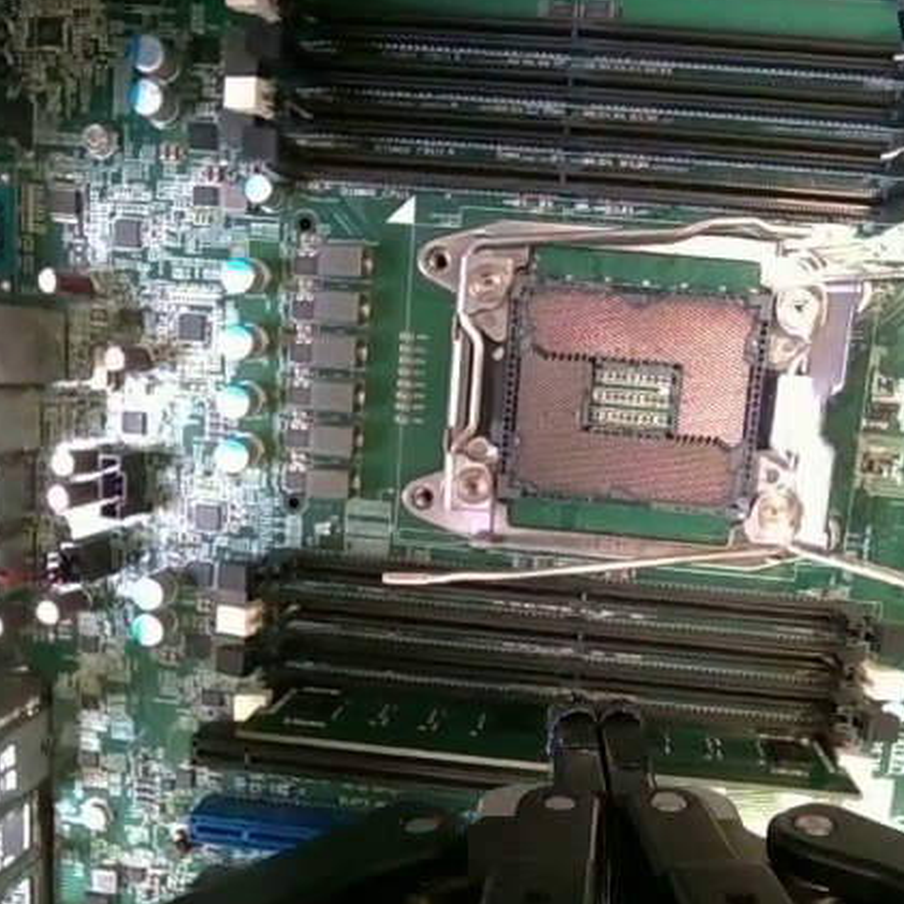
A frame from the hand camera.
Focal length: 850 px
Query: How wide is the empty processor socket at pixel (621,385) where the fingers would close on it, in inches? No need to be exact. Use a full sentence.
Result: From the image, the width of the empty processor socket at pixel (621,385) is estimated at 2 inches.
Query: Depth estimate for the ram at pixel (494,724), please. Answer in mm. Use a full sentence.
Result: Along the camera's viewing axis, the ram at pixel (494,724) is 195 millimetres out.
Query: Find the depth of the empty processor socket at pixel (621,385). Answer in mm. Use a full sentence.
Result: The z-distance from the camera to the empty processor socket at pixel (621,385) is 197 millimetres.
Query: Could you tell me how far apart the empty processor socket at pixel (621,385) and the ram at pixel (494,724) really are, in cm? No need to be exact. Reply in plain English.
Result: Straight-line distance, the empty processor socket at pixel (621,385) to the ram at pixel (494,724): 8 centimetres.
